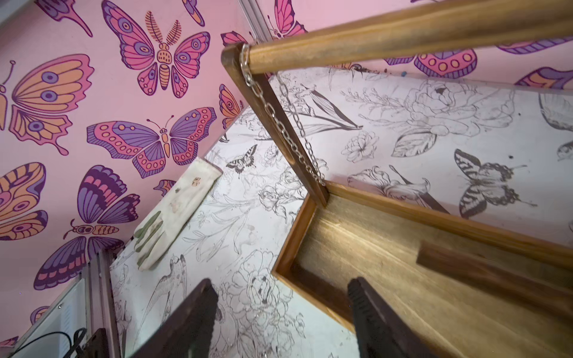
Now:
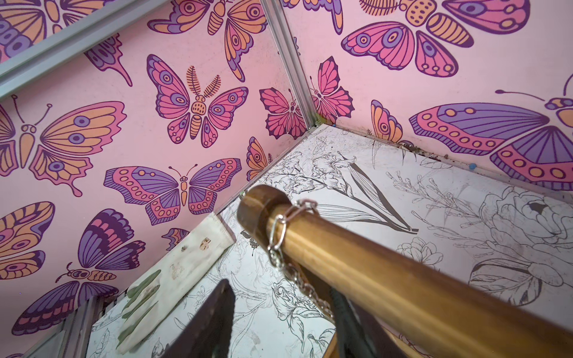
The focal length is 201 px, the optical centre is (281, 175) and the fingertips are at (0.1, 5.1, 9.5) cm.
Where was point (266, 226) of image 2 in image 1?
[239, 58]
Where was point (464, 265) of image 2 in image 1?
[392, 139]
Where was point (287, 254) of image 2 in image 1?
[252, 68]
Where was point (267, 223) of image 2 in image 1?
[239, 56]
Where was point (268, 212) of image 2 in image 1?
[238, 50]
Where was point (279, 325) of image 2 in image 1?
[267, 214]
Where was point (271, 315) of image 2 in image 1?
[260, 210]
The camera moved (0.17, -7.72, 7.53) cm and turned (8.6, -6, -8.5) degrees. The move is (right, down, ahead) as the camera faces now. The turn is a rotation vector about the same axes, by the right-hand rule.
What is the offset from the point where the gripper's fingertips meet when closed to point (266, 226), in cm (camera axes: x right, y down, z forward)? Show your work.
Same point in image 1: (239, 58)
Lens distortion: small, but non-square pixels can throw off triangulation
Estimated depth ≈ 8.0 cm
Right of the camera = (x - centre x) * depth / focal length = (266 - 281) * 8.0 / 201 = -0.6 cm
Down from the camera = (y - centre y) * depth / focal length = (226 - 175) * 8.0 / 201 = 2.0 cm
Offset = (right, down, depth) - fingertips = (-0.6, 2.0, 8.0) - (0.1, 5.1, 9.5) = (-0.7, -3.1, -1.5) cm
Is that point where the fingertips would close? no
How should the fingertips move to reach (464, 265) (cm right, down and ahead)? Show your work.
Same point in image 1: (392, 139)
Lens distortion: small, but non-square pixels can throw off triangulation
Estimated depth ≈ 24.2 cm
Right of the camera ≈ 22.1 cm
Down from the camera ≈ 10.1 cm
Offset = (right, down, depth) - fingertips = (22.1, 10.1, 24.2) - (0.1, 5.1, 9.5) = (22.0, 5.0, 14.7) cm
Is that point where the fingertips would close? no
